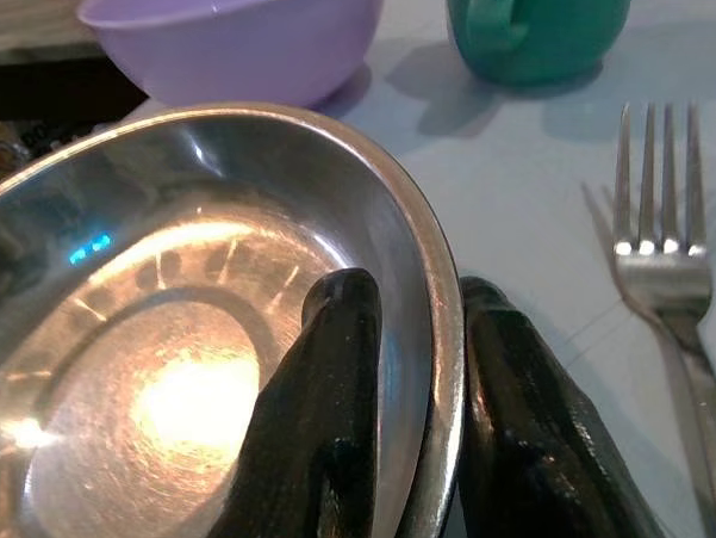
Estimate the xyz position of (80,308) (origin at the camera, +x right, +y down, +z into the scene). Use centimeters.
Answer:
(-9.3, 1.3, 16.2)

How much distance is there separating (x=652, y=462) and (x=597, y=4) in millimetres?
156

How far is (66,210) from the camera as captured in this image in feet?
0.526

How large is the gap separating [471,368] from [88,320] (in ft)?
0.446

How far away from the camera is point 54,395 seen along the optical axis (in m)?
0.144

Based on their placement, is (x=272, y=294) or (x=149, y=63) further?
(x=149, y=63)

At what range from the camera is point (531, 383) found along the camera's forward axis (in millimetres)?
66

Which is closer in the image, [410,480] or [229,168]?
[410,480]

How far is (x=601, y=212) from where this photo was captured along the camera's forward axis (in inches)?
5.87

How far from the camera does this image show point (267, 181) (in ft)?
0.499

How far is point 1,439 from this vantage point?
136 millimetres

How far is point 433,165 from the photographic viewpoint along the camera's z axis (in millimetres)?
188

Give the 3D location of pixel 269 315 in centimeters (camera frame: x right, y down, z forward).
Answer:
(-2.5, 1.3, 14.0)

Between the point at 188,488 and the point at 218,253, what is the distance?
0.238ft

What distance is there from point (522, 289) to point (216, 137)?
0.103m

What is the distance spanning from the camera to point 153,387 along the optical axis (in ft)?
0.442

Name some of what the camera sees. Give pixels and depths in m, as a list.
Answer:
- fork (661, 237): 0.134 m

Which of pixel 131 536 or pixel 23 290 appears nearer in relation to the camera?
pixel 131 536
